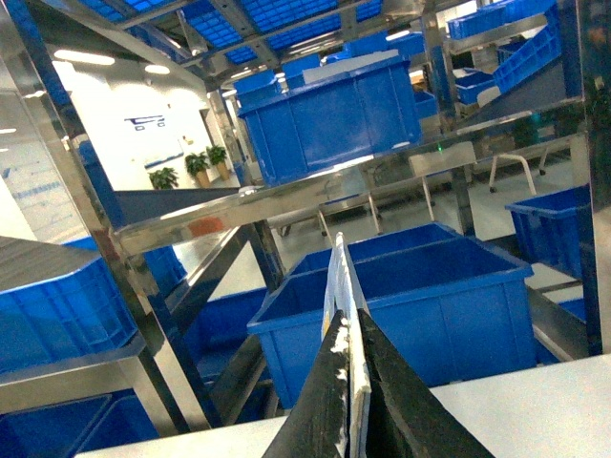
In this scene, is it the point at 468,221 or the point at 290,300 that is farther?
the point at 468,221

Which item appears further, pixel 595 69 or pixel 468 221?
pixel 468 221

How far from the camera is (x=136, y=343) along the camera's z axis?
0.666 m

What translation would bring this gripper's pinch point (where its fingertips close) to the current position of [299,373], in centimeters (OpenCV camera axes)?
(-3.6, 21.8, 57.6)

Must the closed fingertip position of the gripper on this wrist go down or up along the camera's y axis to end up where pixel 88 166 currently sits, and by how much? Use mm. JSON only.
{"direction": "up", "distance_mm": 120}

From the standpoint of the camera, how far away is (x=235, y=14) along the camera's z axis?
77.9 centimetres

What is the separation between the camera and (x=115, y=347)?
686 mm

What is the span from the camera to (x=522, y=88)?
0.620m

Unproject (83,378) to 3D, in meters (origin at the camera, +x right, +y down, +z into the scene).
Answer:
(-0.394, 0.242, 0.651)

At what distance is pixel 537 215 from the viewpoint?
0.999 m

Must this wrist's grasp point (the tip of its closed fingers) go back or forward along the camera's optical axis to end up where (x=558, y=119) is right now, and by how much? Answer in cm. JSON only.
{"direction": "forward", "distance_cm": 33.6}

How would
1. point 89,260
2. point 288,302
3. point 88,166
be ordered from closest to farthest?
point 88,166 < point 89,260 < point 288,302

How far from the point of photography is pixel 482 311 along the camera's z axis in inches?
23.89

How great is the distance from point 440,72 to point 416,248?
526mm

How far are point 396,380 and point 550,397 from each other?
0.541 m

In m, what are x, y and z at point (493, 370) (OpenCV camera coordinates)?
(0.291, 0.219, 0.625)

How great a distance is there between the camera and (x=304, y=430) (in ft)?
0.205

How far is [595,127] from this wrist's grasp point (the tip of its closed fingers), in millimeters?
475

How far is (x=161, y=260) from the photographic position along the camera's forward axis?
0.872m

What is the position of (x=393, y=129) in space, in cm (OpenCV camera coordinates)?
(15.3, -20.9, 74.8)

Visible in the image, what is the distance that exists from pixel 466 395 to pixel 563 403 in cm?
11.5

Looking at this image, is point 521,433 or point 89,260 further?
point 89,260

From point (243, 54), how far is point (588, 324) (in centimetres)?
97.5

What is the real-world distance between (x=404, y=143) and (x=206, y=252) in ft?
2.112

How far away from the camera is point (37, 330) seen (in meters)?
0.687

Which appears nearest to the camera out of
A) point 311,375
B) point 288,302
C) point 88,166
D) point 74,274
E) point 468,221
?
point 311,375

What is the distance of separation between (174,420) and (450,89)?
1034 millimetres
